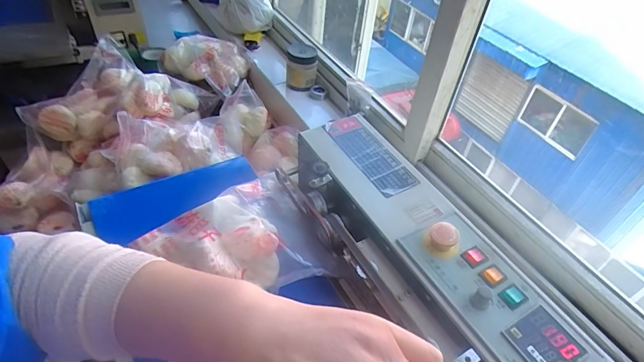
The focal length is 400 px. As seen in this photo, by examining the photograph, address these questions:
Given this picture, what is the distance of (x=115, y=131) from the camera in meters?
1.060

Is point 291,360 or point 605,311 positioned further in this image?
point 605,311

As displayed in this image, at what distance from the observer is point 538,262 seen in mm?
766

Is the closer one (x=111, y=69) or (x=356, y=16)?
(x=111, y=69)

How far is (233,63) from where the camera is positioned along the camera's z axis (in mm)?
1275

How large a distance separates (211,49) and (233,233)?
85.6 cm

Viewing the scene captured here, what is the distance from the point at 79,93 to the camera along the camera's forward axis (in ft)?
3.348

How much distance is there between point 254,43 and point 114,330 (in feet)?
3.841

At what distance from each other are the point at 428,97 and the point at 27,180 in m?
0.896

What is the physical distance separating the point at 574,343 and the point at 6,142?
4.308 ft

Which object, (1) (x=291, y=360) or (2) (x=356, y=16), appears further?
(2) (x=356, y=16)

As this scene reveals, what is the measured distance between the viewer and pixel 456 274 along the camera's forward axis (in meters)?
0.513

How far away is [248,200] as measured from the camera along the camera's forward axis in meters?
0.631

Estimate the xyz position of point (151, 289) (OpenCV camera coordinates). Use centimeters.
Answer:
(-11.2, 7.2, 26.9)

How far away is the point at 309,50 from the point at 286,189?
0.532 m

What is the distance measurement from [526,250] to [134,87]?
98.6 cm

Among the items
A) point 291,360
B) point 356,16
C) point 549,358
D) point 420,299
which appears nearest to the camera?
point 291,360

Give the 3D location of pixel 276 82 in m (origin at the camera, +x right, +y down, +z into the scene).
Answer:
(-0.135, -0.295, 1.203)

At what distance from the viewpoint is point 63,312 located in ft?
0.902

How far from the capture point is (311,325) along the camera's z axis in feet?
0.736

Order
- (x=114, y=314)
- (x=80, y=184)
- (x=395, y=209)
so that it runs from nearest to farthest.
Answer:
(x=114, y=314)
(x=395, y=209)
(x=80, y=184)

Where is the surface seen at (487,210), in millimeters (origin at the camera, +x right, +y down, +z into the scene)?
(349, 62, 823)

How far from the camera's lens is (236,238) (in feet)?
1.732
